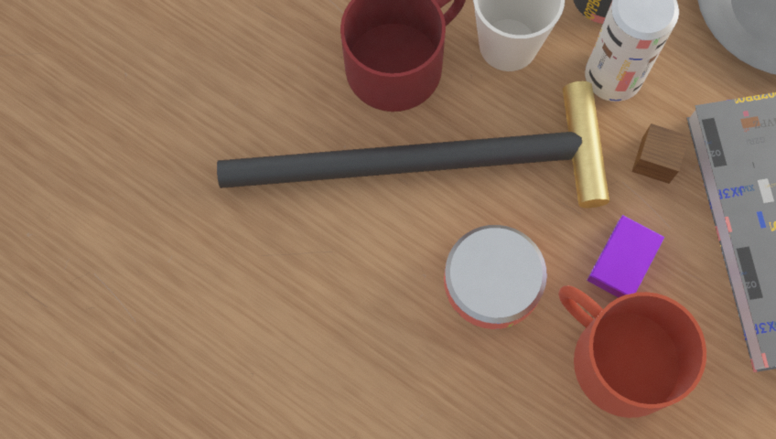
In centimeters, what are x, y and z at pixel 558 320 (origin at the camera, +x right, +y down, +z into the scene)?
(14.6, 8.7, 89.1)

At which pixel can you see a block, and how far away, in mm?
[625,258], 884 mm

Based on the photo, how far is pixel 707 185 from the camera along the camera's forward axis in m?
0.918

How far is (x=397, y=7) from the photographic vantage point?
937mm

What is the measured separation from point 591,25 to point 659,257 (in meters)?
0.228

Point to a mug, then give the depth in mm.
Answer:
[635, 351], 878 mm

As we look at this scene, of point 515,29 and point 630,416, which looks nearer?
point 630,416

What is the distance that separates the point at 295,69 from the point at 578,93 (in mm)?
259

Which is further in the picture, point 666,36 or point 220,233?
point 220,233

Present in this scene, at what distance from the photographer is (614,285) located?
878mm

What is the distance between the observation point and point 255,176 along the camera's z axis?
2.975ft

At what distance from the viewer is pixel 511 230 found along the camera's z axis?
87.9 cm

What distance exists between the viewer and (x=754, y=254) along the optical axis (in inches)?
34.44

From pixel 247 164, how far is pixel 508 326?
265 millimetres

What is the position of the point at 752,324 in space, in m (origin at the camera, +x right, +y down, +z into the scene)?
(0.303, 0.087, 0.865)

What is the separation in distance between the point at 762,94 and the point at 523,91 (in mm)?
209

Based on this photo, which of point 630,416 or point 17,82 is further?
point 17,82

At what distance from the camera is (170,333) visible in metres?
0.892

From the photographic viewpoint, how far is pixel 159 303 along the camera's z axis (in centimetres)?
90.0
